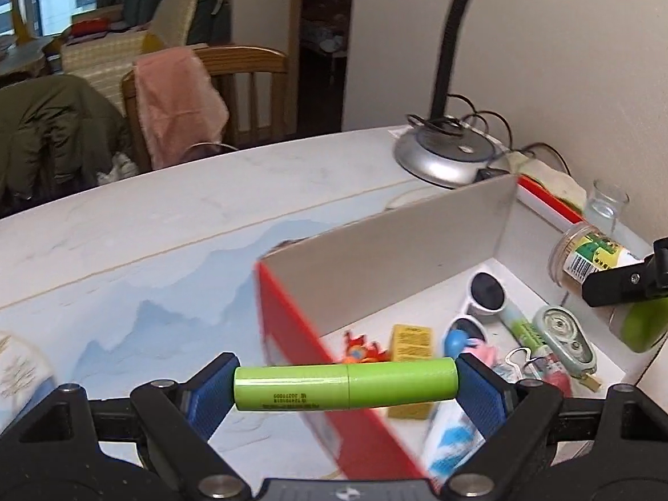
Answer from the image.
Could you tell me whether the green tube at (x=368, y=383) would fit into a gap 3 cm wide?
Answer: yes
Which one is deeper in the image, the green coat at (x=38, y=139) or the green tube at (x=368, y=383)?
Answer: the green coat
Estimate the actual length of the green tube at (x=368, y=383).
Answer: 7.3 cm
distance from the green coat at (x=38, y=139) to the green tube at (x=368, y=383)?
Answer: 120.1 cm
